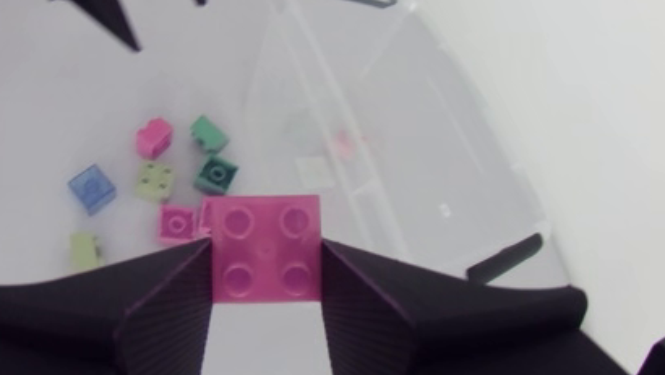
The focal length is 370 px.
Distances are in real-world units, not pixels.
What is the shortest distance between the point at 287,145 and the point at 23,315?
10.66 inches

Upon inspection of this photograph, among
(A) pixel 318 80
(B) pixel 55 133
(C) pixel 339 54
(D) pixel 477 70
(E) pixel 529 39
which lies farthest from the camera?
(D) pixel 477 70

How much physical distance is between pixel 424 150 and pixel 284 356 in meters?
0.244

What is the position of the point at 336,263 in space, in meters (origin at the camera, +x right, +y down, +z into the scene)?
(0.001, 0.018, 0.085)

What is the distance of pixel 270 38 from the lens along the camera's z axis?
0.982 ft

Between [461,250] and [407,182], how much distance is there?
0.101 meters

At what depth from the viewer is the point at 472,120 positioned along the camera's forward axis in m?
0.333

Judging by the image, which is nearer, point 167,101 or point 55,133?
point 55,133

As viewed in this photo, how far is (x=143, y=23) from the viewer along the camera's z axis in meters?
0.394

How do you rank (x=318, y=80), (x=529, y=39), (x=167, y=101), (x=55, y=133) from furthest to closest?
(x=529, y=39) → (x=167, y=101) → (x=55, y=133) → (x=318, y=80)

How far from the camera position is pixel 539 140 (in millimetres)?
607

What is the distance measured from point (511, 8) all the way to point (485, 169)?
1.474ft

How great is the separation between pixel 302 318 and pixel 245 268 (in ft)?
0.821

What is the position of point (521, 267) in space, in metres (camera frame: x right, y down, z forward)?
(0.300, 0.129, 0.520)

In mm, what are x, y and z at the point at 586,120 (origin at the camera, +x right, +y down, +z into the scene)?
(447, -98, 524)

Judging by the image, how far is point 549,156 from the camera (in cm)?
59.9

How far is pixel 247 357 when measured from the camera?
0.936ft

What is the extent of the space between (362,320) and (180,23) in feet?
1.562

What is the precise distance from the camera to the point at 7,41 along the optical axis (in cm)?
28.3

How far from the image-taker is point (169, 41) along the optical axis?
40.1 cm

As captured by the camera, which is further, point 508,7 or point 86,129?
point 508,7

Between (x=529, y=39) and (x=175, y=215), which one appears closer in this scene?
(x=175, y=215)

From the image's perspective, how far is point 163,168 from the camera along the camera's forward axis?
306mm
